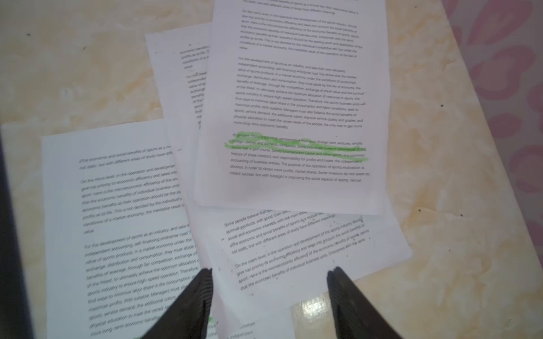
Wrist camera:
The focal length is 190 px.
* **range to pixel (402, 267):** 20.3 cm
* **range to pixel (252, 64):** 21.7 cm
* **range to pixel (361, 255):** 20.1 cm
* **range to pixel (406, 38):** 24.3 cm
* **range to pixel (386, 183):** 21.4 cm
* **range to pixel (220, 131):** 20.3 cm
